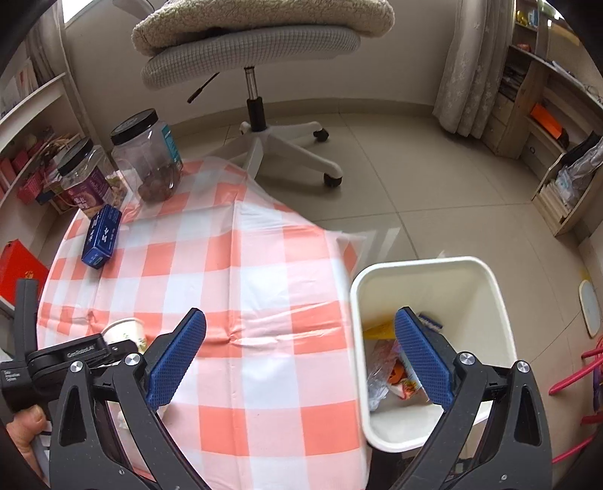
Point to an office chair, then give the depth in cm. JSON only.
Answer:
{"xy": [256, 56], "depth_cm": 30.9}

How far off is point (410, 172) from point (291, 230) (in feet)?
2.304

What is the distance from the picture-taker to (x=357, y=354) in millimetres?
218

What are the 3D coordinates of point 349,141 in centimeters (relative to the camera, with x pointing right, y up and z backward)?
(21.1, 45.7, -92.6)

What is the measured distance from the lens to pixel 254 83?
560mm

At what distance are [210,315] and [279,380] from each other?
0.110 metres

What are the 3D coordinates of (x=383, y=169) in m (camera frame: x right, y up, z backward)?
(0.310, 0.295, -0.813)

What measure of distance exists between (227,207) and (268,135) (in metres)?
0.454

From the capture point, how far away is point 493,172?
83.1 cm

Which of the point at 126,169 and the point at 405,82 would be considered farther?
the point at 405,82

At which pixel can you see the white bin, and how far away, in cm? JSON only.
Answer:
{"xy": [490, 301], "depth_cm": 24.8}

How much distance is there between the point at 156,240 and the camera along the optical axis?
0.320 meters

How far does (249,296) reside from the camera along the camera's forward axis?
0.264 m

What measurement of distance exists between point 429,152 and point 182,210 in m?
1.029

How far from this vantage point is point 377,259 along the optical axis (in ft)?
1.951

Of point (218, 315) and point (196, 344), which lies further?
point (218, 315)

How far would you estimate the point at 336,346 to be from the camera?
0.228 m

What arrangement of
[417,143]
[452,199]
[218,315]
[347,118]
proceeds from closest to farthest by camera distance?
1. [218,315]
2. [452,199]
3. [417,143]
4. [347,118]

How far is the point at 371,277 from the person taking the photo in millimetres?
277
